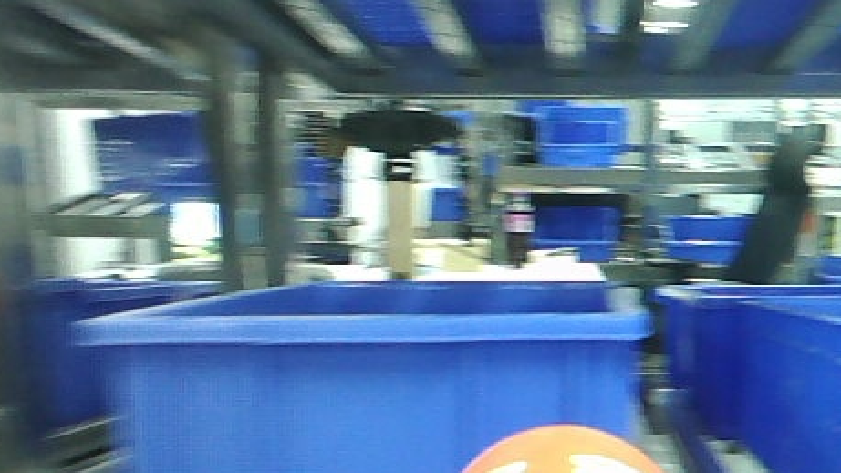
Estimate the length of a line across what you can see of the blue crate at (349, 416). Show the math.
Actual span ≈ 33.6 cm
Opposite edges: (123, 416), (635, 416)
Apparent span = 635 - 123 = 512 px
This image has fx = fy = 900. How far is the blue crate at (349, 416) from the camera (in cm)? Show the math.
Depth = focal length * actual span / apparent span = 900 * 33.6 / 512 = 59.1 cm
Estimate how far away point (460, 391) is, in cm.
56.1
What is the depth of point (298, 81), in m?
1.100
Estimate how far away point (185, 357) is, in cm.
57.4
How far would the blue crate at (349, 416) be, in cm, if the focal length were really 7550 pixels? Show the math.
Depth = focal length * actual span / apparent span = 7550 * 33.6 / 512 = 495.5 cm
